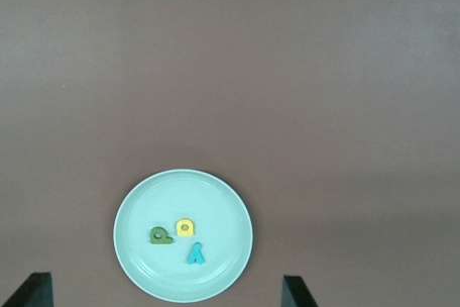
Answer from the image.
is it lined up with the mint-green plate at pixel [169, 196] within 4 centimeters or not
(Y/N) N
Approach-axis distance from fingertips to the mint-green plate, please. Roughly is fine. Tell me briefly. Estimated 40 centimeters.
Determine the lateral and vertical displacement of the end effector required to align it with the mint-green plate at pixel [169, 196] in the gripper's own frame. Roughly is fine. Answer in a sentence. Move the gripper 2 centimeters to the left and 7 centimeters down.
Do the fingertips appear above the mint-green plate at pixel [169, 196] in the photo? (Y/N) N.
